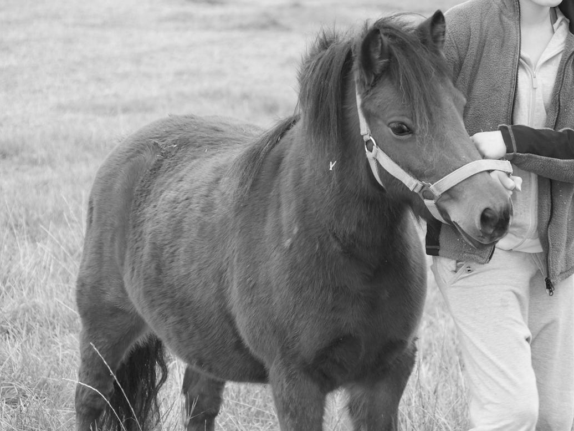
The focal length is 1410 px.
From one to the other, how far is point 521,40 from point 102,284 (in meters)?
2.91

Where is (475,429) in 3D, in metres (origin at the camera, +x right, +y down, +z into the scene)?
(0.70, 0.80, 5.25)

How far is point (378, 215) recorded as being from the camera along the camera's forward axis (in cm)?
519

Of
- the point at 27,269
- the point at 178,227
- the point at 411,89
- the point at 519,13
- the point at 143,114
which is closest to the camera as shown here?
the point at 411,89

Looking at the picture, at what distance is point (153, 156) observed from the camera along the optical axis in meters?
7.61

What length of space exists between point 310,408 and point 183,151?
2523 mm

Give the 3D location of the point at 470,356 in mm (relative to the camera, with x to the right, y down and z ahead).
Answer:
(717, 552, 5491)

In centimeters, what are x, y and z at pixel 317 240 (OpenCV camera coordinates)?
(12, 9, 529)

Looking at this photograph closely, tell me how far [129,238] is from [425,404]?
1811 mm

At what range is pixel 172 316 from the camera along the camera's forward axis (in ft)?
21.5

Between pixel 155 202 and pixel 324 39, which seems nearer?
pixel 324 39

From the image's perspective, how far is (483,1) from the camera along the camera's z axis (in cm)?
570

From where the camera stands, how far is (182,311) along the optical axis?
254 inches

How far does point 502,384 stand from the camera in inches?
203

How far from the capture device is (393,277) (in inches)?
211

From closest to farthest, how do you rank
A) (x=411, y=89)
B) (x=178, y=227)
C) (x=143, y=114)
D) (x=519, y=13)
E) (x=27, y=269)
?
(x=411, y=89)
(x=519, y=13)
(x=178, y=227)
(x=27, y=269)
(x=143, y=114)

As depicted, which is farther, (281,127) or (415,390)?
(415,390)

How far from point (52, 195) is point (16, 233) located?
8.57 ft

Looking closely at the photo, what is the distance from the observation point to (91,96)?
26.0m

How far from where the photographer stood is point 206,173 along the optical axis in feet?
22.1

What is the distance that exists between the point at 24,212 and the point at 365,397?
7852 millimetres

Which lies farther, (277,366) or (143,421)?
(143,421)

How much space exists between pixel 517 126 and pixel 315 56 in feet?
2.61
